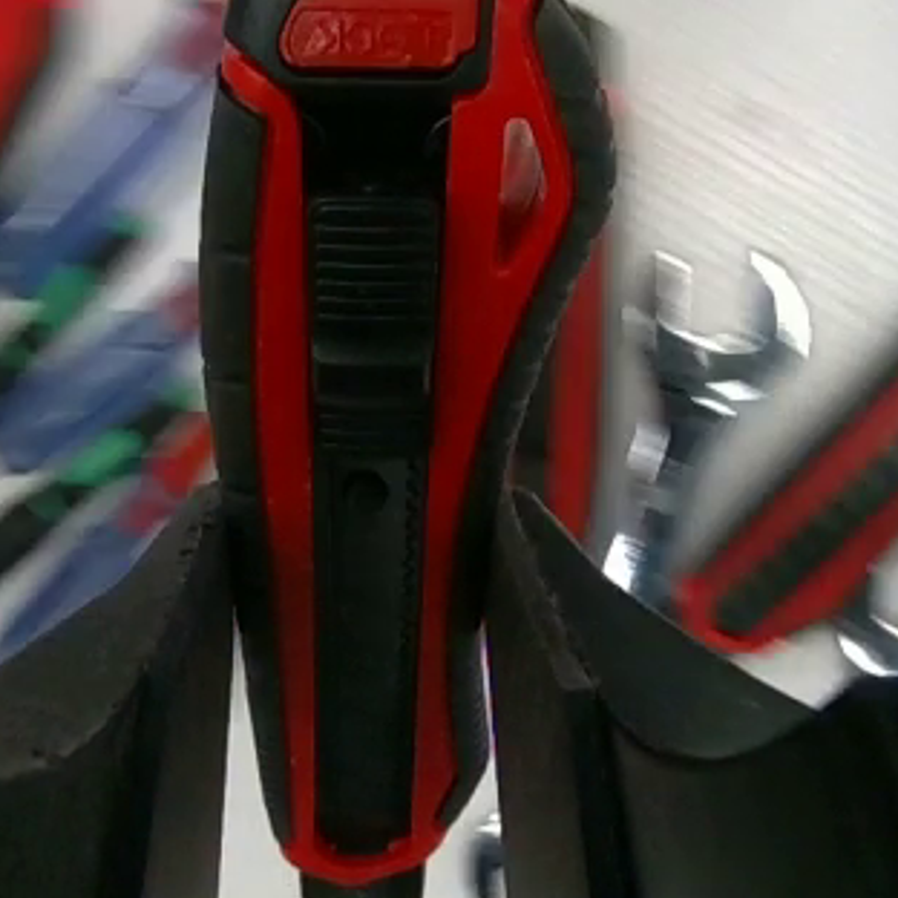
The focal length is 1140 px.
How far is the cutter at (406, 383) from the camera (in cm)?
12.3
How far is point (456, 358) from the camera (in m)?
0.12
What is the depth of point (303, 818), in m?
0.14
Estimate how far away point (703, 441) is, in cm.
27.7
